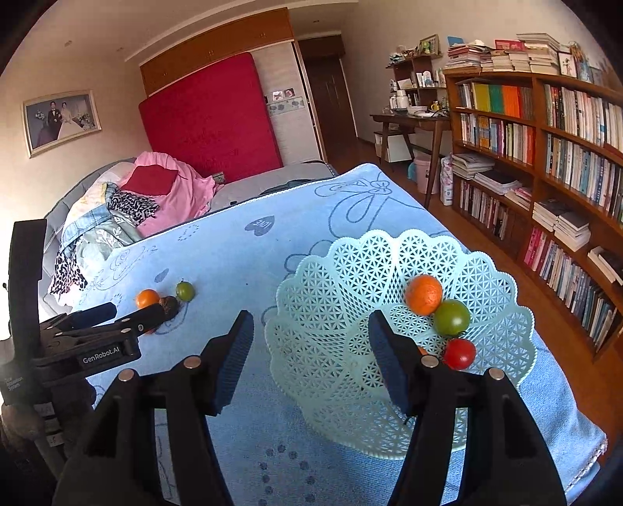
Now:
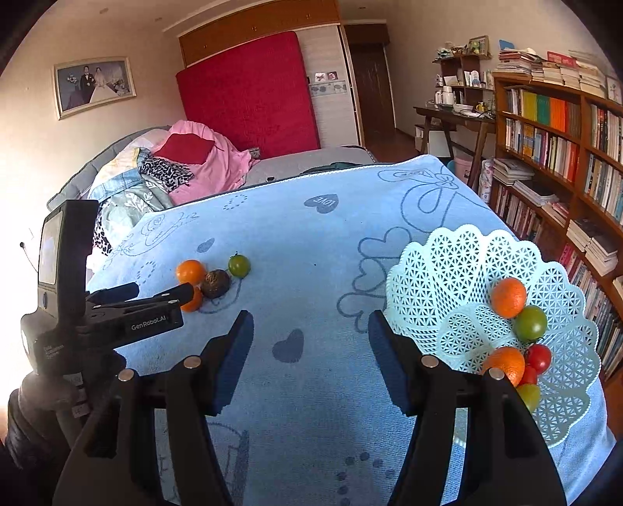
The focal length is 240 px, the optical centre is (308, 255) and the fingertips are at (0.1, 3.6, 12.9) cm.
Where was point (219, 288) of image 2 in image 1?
[169, 311]
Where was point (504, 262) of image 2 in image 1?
[420, 260]
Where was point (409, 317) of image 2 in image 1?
[309, 323]
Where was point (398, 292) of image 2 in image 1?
[294, 301]
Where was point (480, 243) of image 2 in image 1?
[391, 246]
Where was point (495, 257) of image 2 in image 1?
[409, 257]
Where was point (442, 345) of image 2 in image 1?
[349, 347]
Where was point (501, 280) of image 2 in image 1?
[414, 279]
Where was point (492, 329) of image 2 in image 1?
[407, 327]
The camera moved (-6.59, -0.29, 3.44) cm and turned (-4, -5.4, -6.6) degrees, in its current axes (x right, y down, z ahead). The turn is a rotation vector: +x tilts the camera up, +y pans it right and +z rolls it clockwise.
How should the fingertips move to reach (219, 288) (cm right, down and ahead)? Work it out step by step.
Match in image 1: (169, 311)
Lens distortion: too large to triangulate
Estimated depth ≈ 28.0 cm
Right of the camera ≈ -11.1 cm
Down from the camera ≈ 4.1 cm
From the fingertips = (right, down, depth) - fingertips = (-11.1, 4.1, 28.0) - (0.1, 3.6, 12.9) = (-11.2, 0.5, 15.1) cm
Between the fingers? no
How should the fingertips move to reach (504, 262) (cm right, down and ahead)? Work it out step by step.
Match in image 1: (420, 260)
Lens distortion: too large to triangulate
Estimated depth ≈ 19.2 cm
Right of the camera ≈ 20.8 cm
Down from the camera ≈ 0.8 cm
From the fingertips = (right, down, depth) - fingertips = (20.8, 0.8, 19.2) - (0.1, 3.6, 12.9) = (20.7, -2.8, 6.3) cm
Between the fingers? no
